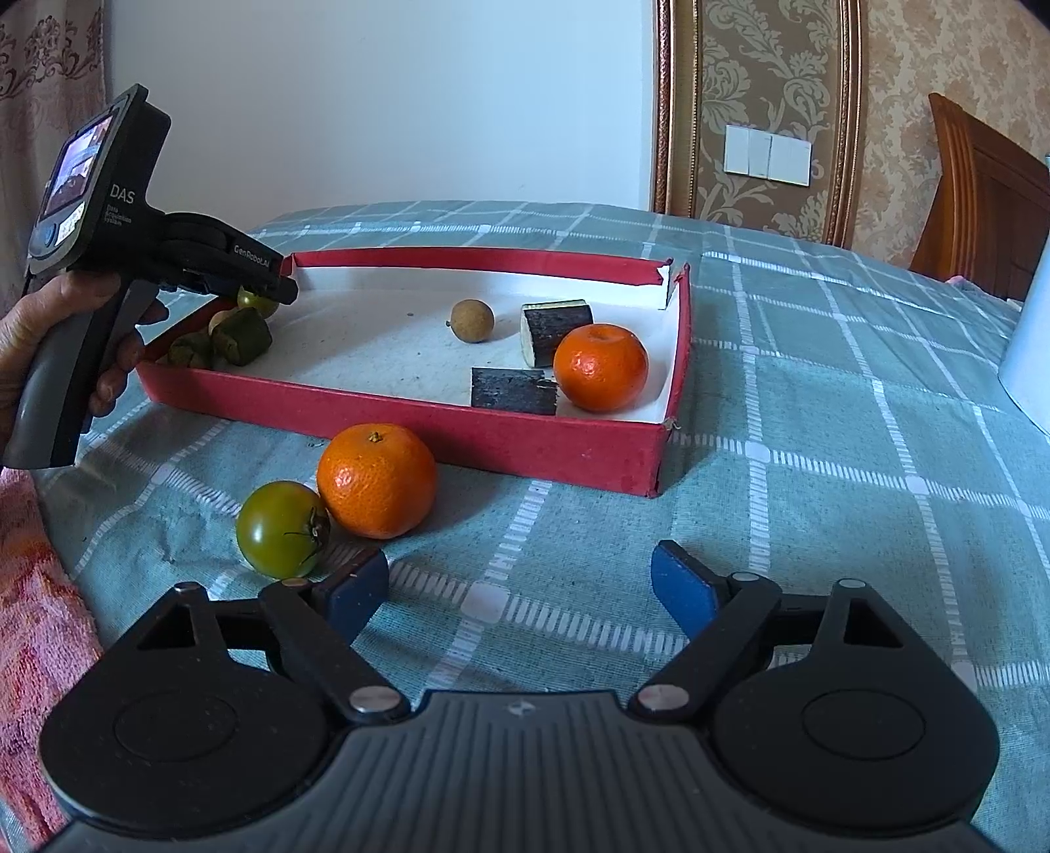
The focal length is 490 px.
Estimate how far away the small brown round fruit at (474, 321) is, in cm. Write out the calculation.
Real size ≈ 2.6 cm
Edge pixels: (450, 314), (493, 328)
Size in pixels = √((493 − 450)² + (328 − 314)²) = 45 px
Depth = focal length × real size ÷ size in pixels = 490 × 2.6 ÷ 45 = 28.3 cm
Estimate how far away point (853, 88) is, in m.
0.564
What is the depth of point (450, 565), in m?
0.162
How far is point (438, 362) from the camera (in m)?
0.271
